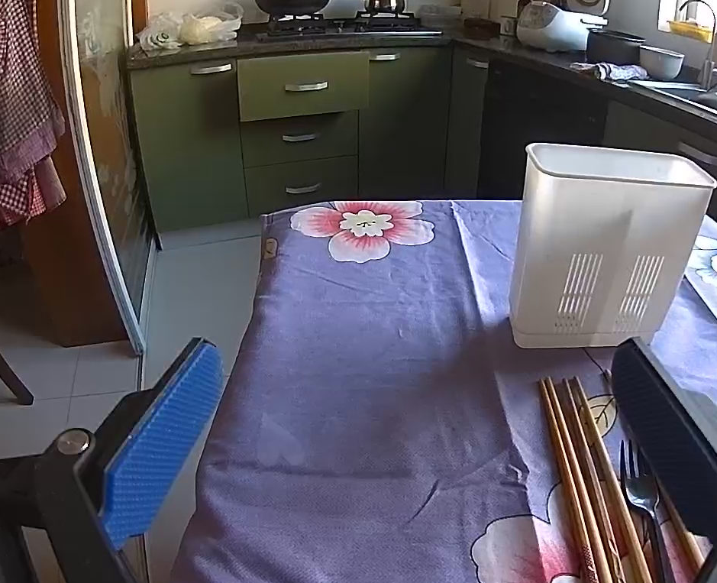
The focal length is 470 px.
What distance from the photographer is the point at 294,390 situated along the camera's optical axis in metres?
0.348

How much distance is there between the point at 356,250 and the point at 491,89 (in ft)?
4.232

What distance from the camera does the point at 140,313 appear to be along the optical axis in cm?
144.5

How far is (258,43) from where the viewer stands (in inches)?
59.42

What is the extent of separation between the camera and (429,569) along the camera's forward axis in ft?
0.757

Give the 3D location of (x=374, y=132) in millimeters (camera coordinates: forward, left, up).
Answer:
(1816, -58, 637)

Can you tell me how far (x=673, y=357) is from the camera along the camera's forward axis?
34.2 centimetres

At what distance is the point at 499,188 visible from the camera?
1.623 m

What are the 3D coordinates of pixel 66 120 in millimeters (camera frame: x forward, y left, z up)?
(954, 749, 384)

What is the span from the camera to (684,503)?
6.6 centimetres

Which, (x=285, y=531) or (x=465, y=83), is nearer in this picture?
(x=285, y=531)

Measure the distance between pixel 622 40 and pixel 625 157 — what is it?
1.196 m

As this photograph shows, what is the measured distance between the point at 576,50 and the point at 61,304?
1926 millimetres

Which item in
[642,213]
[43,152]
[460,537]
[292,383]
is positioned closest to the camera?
[460,537]

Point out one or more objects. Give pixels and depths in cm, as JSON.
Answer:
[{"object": "white holder", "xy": [612, 248], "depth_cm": 30.1}, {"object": "purple floral cloth", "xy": [390, 401], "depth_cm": 33.7}, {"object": "chopsticks", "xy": [581, 485], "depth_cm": 26.0}, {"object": "black fork", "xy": [642, 485], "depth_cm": 25.2}]

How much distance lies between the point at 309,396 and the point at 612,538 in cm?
23.0

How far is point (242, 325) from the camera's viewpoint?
1.527 m
